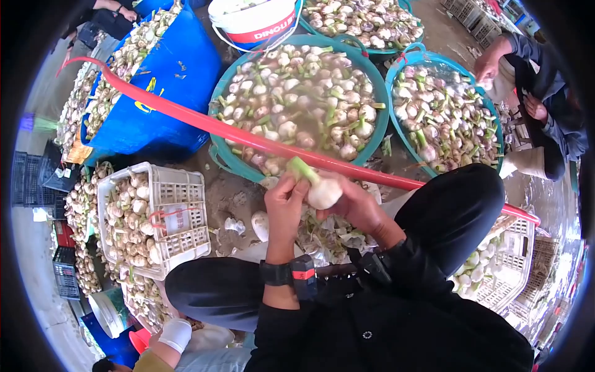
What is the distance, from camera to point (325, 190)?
0.277m

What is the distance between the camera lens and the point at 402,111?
47.7 cm

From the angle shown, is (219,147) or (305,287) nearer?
(305,287)

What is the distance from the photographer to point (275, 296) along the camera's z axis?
0.913 feet

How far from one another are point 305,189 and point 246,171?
0.263 metres

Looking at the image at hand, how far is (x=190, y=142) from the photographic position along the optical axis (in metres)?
0.630

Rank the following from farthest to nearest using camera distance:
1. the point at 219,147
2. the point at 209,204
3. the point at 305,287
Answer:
the point at 209,204
the point at 219,147
the point at 305,287

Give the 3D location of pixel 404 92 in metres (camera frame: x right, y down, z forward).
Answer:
(0.318, -0.329, 0.473)

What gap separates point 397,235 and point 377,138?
292 mm

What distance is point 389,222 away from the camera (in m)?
0.284

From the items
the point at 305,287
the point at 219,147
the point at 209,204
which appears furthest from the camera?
the point at 209,204

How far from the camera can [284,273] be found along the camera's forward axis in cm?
28.2

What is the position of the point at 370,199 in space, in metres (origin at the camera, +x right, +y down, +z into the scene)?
(0.102, 0.004, 0.277)

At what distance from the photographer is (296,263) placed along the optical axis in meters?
0.262

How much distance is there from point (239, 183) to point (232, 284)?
417 mm

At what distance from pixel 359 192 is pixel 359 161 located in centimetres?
22.8

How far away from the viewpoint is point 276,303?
0.917 feet

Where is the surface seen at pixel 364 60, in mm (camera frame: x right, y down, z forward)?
(197, -434, 468)

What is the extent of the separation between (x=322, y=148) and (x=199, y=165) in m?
0.515

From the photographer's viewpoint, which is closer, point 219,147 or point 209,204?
point 219,147

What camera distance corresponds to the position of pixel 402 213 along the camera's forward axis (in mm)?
340

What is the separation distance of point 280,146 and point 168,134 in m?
0.443
